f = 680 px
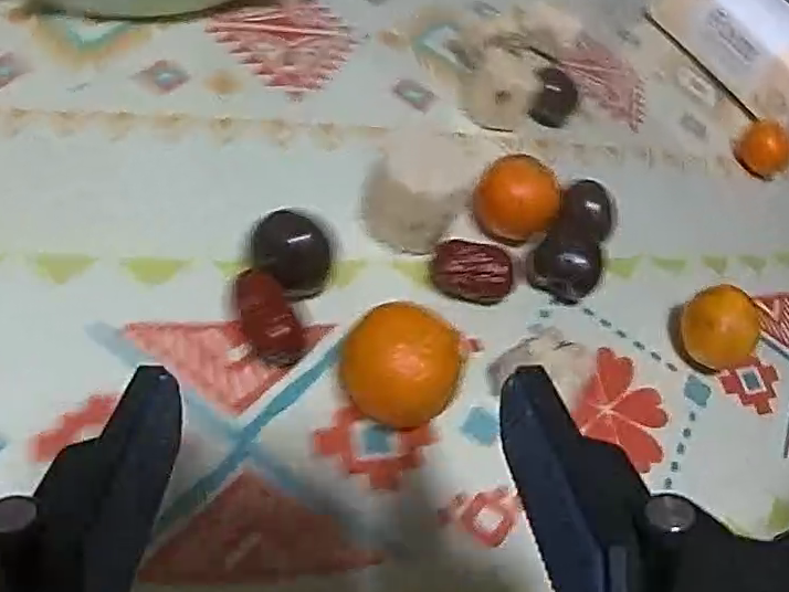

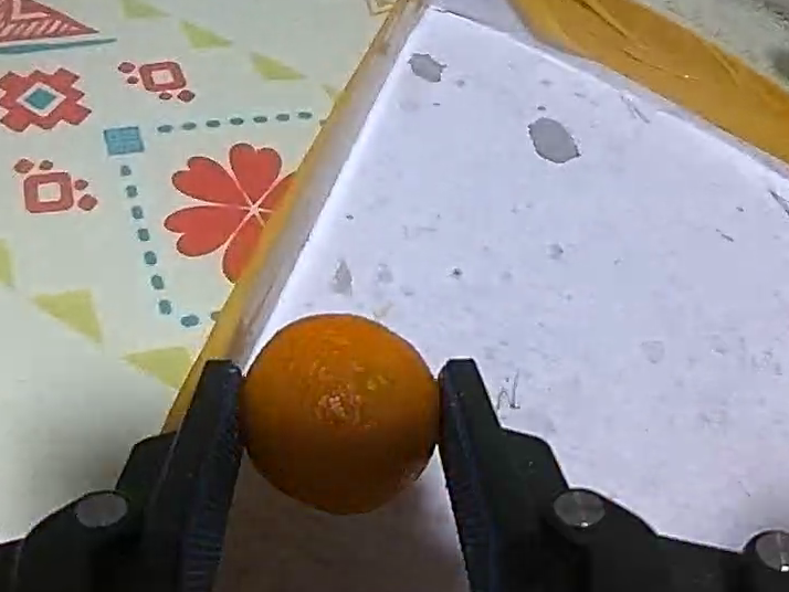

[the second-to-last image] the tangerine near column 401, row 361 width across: 3.4 cm
